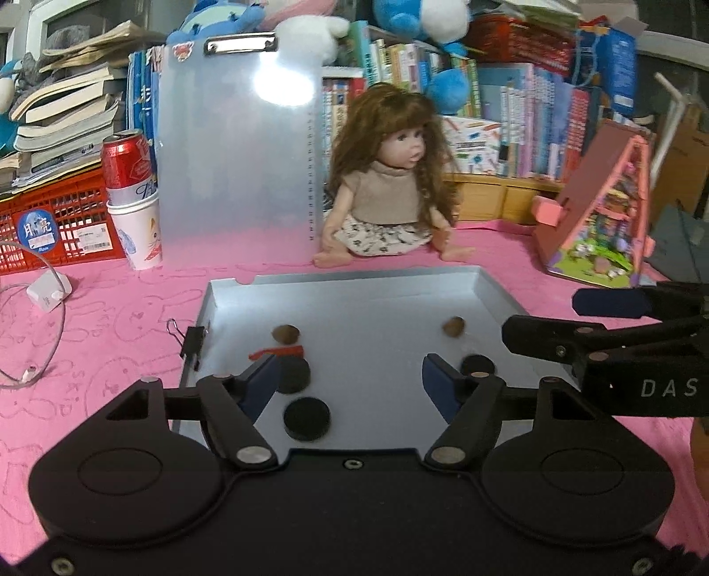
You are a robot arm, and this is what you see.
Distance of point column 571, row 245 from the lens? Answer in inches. about 16.0 inches
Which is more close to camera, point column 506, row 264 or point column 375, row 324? point column 375, row 324
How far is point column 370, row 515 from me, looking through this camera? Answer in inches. about 1.8 inches
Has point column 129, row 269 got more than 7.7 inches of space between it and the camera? yes
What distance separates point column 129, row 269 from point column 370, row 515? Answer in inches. about 18.7 inches
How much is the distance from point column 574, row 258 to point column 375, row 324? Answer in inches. about 13.0 inches
